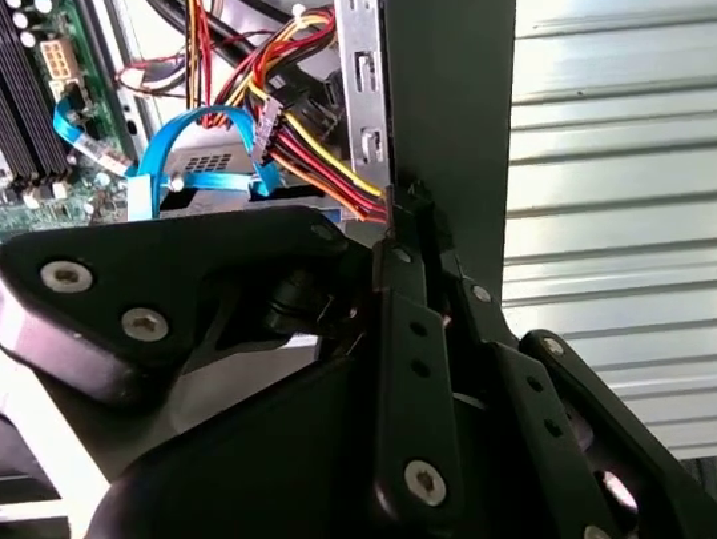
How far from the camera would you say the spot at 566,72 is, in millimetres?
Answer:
321 millimetres
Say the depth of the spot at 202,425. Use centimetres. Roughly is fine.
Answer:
7 centimetres
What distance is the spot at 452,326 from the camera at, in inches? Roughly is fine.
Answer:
5 inches
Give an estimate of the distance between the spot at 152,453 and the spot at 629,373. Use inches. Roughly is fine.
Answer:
19 inches
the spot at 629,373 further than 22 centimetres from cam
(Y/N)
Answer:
Y
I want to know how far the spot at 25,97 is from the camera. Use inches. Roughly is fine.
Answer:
12 inches
